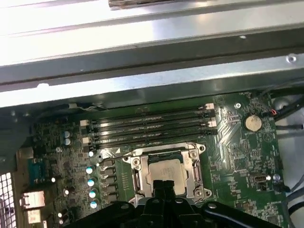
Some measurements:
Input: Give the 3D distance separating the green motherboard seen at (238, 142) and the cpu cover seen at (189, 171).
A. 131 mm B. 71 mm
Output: B. 71 mm
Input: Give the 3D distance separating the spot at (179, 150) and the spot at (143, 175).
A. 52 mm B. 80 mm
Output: A. 52 mm
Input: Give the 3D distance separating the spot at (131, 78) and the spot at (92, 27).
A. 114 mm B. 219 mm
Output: B. 219 mm
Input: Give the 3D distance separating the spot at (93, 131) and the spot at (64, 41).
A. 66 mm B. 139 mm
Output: B. 139 mm
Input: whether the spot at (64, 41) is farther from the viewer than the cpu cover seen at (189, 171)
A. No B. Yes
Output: B. Yes
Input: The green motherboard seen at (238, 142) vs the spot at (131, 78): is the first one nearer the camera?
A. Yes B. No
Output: B. No
